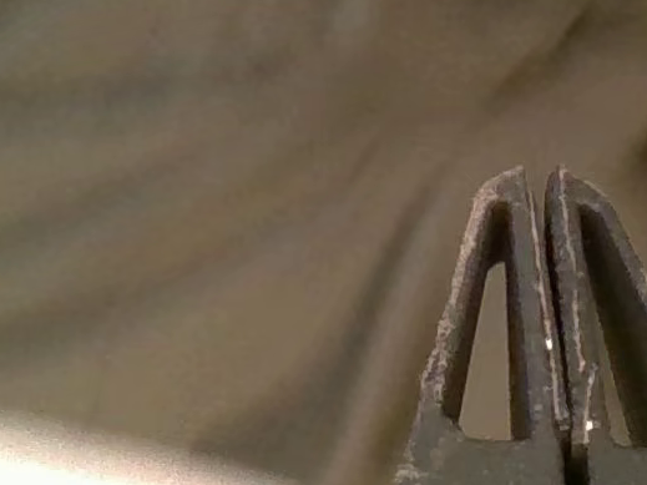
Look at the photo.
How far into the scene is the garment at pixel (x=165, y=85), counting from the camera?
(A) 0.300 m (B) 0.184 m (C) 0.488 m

A

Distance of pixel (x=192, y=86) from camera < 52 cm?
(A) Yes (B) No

A

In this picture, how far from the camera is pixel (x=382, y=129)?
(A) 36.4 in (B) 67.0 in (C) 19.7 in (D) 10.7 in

D

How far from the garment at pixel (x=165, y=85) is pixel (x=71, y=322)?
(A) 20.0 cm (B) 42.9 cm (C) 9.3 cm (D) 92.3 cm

C

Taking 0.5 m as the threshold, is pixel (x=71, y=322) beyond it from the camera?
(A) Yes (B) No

B

